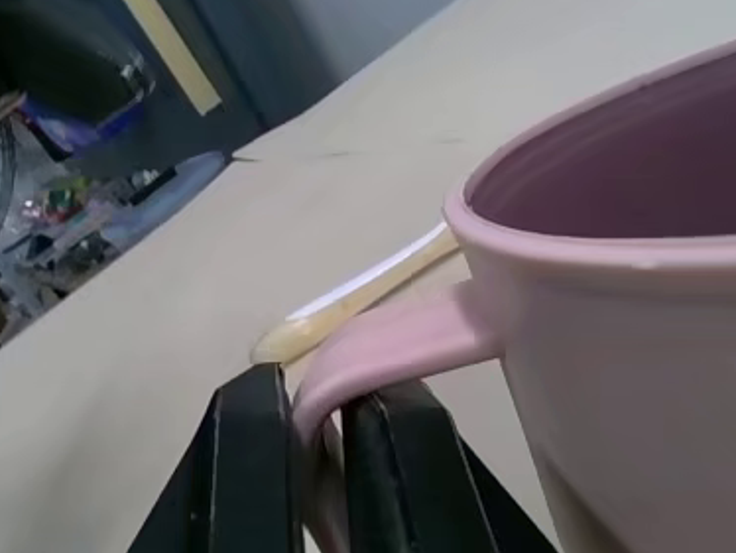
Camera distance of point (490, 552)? Point (490, 552) sits about 0.065 m away.
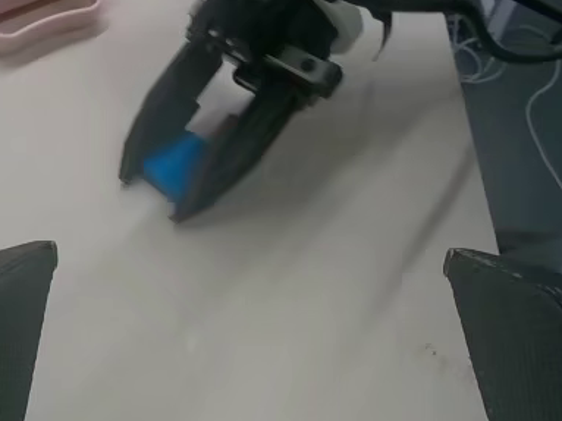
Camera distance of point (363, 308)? Point (363, 308) sits about 0.236 m away.
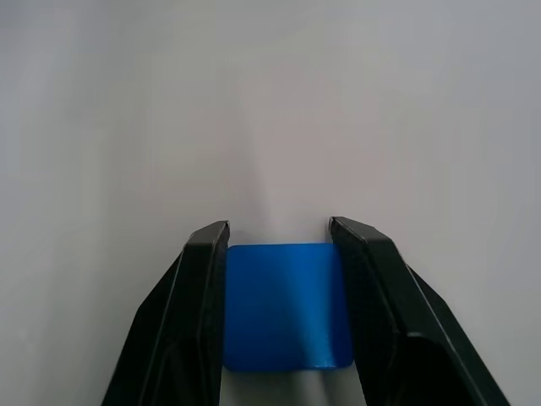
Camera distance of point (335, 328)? Point (335, 328) sits about 0.083 m away.
